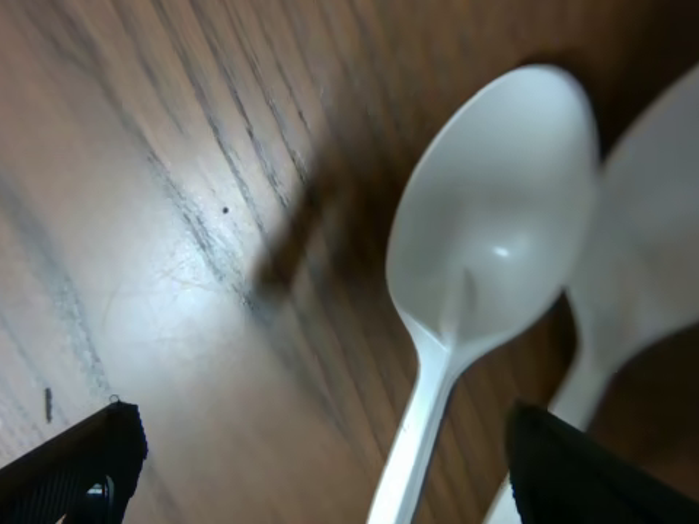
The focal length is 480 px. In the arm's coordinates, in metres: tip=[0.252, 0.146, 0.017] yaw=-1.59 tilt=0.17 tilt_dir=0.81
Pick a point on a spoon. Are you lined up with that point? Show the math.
Spoon: pixel (491, 227)
Spot straight below the gripper: (330, 352)
Gap right in the picture ≈ 0.034 m
Gap up in the picture ≈ 0.038 m
Picture right, in the arm's axes = (cos(yaw), sin(yaw)) = (cos(-1.59), sin(-1.59)) = (-0.019, -1.000)
Picture up, in the arm's axes = (-sin(yaw), cos(yaw)) = (1.000, -0.019)
Move = gap right · picture right + gap up · picture up = 0.034 · (-0.019, -1.000) + 0.038 · (1.000, -0.019) = (0.037, -0.035) m
Target = tip + move = (0.252, 0.146) + (0.037, -0.035) = (0.289, 0.111) m
Length of the move = √(0.037² + (-0.035)²) = 0.051 m
Lined up (within 0.02 m)? 0.051 ≥ 0.02, so no
